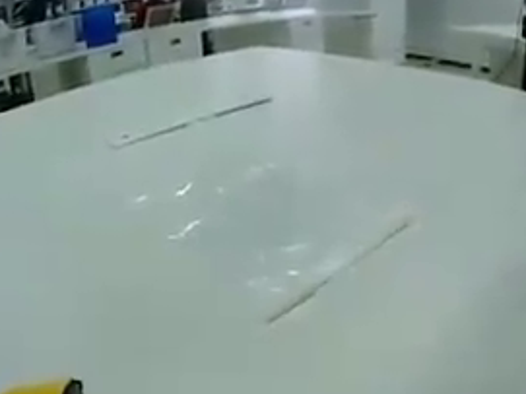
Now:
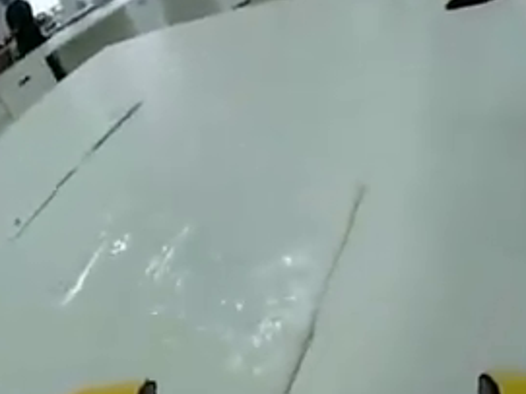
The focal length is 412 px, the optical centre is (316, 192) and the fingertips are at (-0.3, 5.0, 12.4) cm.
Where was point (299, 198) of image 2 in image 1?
[354, 211]
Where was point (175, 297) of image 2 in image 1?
[221, 237]
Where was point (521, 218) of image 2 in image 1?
[517, 291]
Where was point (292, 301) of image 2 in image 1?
[309, 270]
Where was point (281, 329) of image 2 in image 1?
[292, 282]
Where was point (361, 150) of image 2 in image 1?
[421, 198]
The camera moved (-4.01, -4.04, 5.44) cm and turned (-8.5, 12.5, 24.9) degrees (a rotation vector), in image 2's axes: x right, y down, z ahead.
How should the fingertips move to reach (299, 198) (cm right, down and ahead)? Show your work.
Match in image 1: (354, 211)
Lens distortion: small
With the camera's turn undone = (354, 211) rotated by (8.5, -12.5, -24.9) degrees = (258, 153)
Shift in y = 153 − 198 = -45 px
Pixels from centre = 153 − 192 = -39 px
Depth = (focal length × move down − pixels from centre × move ahead) ÷ shift = (412 × (-4.04) − (-39) × 5.44) ÷ (-45) = (-1664.48 − (-212.16)) ÷ (-45) = -1452.32 ÷ (-45) = 32.3 cm
Right of the camera = (x − centre x) × depth ÷ focal length = (299 − 316) × 32.3 ÷ 412 = -1.3 cm
Down from the camera = (y − centre y) × depth ÷ focal length = (198 − 192) × 32.3 ÷ 412 = 0.5 cm
From the fingertips = (right, down, depth) − fingertips = (-1.3, 0.5, 32.3) − (-0.3, 5.0, 12.4) = (-1.0, -4.5, 19.9) cm
Would closing now pinch that exact spot? no
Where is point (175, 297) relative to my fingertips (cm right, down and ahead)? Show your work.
Match in image 1: (221, 237)
Lens distortion: too large to triangulate
Depth ≈ 27.8 cm
Right of the camera ≈ -10.2 cm
Down from the camera ≈ 7.6 cm
From the fingertips = (right, down, depth) − fingertips = (-10.2, 7.6, 27.8) − (-0.3, 5.0, 12.4) = (-9.9, 2.6, 15.4) cm
Would closing now pinch that exact spot? no
